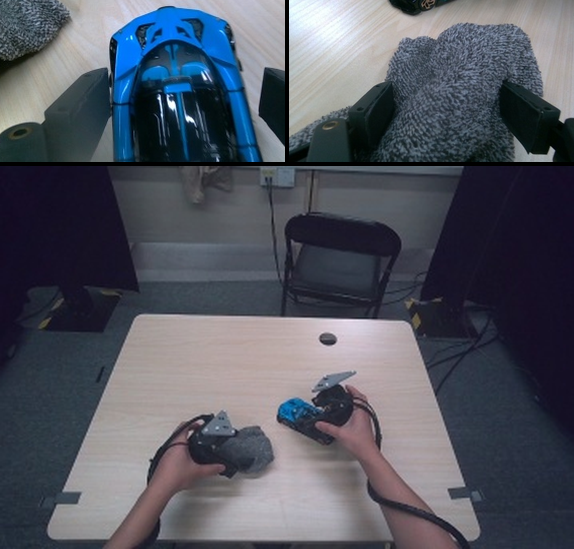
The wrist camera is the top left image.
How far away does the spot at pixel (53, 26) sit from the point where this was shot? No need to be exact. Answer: 16 cm.
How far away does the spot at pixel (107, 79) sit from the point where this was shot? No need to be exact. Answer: 9 cm.
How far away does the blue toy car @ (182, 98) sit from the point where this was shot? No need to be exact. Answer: 9 cm.
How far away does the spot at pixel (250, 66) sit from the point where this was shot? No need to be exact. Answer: 13 cm.
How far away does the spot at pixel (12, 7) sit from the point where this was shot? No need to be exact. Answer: 15 cm.
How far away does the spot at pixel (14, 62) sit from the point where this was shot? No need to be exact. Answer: 16 cm.
